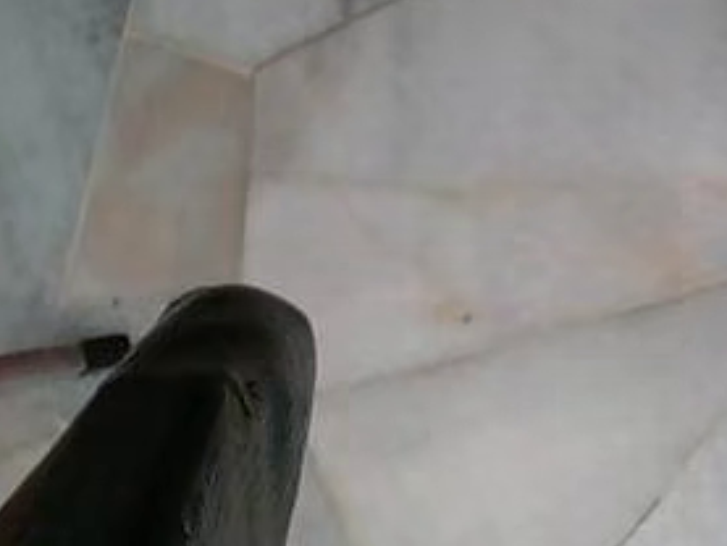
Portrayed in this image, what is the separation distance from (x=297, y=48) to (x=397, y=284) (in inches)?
7.36

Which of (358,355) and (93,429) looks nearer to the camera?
(93,429)

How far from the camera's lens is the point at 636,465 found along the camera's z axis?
2.051 feet

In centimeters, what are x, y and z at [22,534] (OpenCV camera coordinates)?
(-2.0, 1.6, 6.7)

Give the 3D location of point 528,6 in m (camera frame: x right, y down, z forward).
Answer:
(0.108, -0.174, 0.685)

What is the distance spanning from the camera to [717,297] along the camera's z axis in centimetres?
61.3

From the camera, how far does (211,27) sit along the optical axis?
31.39 inches

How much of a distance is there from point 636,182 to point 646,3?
11.4 cm

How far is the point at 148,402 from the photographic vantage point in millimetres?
77

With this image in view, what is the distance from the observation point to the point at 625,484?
627 mm

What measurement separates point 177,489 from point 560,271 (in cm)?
60.5

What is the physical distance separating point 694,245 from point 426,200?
179 millimetres

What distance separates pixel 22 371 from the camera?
75.1 cm

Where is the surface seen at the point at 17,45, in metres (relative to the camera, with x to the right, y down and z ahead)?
(-0.269, -0.179, 0.880)

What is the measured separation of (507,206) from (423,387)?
0.13 metres

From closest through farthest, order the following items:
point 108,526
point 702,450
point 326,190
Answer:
1. point 108,526
2. point 702,450
3. point 326,190

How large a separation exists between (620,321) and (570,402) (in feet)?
0.19

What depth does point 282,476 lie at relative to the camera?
9.3 cm

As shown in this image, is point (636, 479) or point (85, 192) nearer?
point (636, 479)

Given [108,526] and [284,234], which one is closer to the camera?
[108,526]

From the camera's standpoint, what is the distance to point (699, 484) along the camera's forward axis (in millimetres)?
608

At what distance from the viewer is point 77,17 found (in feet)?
2.81

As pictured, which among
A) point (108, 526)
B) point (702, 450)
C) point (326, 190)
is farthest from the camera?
point (326, 190)
